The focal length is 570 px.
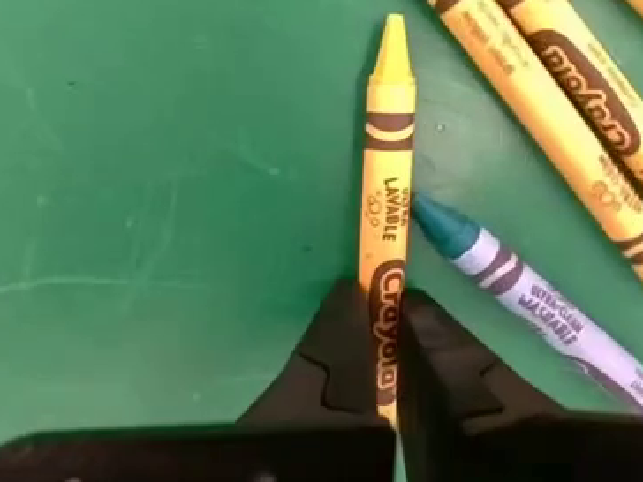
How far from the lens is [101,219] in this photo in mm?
89

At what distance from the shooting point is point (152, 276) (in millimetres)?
92

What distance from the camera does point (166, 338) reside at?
0.312 feet

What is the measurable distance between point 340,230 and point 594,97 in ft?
0.146

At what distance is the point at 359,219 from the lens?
9.3 centimetres

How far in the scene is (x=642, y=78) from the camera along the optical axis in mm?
92

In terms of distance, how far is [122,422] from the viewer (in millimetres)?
98

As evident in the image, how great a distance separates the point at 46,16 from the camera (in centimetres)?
8.0

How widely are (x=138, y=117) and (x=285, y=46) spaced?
24 mm

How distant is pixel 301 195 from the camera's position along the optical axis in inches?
3.58

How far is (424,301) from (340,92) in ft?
0.122

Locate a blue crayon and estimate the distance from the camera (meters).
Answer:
[530, 295], 0.096 meters

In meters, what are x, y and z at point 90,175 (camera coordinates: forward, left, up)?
(0.086, 0.035, 0.010)

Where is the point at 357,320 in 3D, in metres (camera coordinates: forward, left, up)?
(0.086, -0.005, -0.012)

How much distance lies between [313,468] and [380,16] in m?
0.068
